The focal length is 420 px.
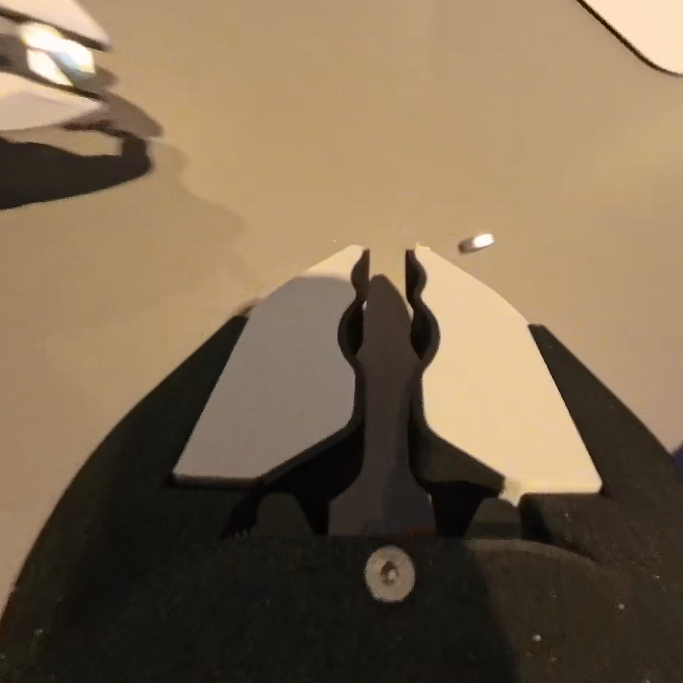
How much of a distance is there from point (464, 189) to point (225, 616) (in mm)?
202

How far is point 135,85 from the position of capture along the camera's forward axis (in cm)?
21.4

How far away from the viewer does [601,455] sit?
0.214ft

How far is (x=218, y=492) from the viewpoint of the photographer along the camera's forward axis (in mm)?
67

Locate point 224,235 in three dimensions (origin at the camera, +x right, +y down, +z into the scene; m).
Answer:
(-0.056, -0.054, 0.206)

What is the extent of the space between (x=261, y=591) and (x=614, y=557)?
0.043 metres

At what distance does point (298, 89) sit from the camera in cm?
21.2

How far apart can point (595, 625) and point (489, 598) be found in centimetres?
1.1

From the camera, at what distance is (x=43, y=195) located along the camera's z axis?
8.28 inches

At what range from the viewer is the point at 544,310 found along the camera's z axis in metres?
0.199

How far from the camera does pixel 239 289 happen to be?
0.670ft

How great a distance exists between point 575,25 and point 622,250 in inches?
5.49

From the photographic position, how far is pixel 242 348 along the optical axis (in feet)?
0.290

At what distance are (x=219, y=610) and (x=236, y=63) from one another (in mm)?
245

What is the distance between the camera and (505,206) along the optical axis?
0.667ft

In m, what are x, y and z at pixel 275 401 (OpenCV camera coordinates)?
(-0.011, 0.009, 0.078)

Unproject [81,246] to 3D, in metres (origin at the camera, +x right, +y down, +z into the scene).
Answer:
(-0.120, -0.048, 0.208)

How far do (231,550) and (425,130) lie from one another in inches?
8.37
